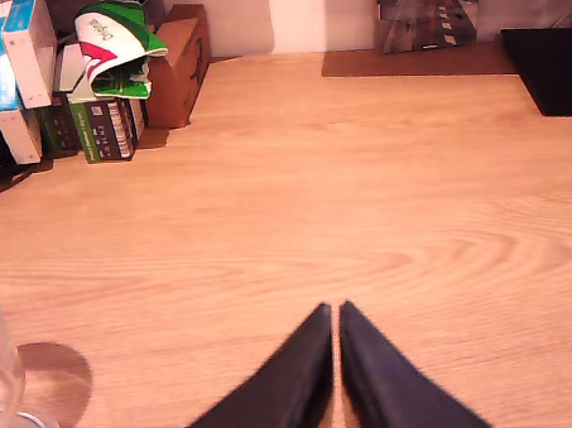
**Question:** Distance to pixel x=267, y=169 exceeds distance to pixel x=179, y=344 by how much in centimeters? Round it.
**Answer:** 12 centimetres

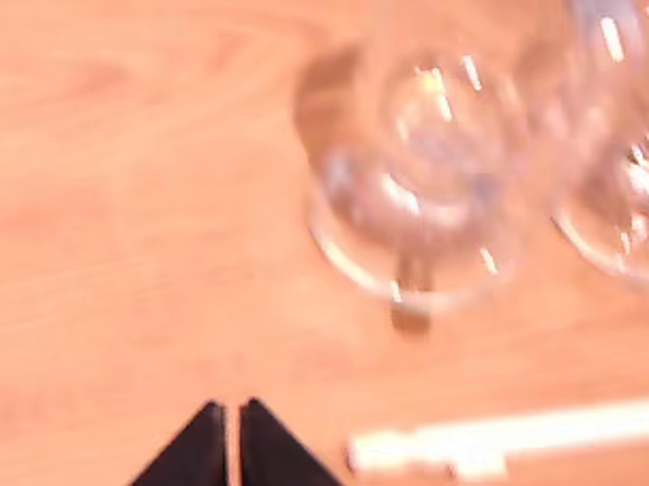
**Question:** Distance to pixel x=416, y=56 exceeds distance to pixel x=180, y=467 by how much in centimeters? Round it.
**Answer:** 18 centimetres

